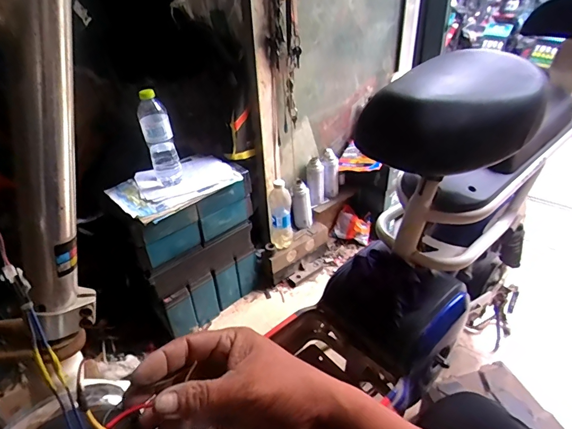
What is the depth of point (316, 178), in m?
1.248
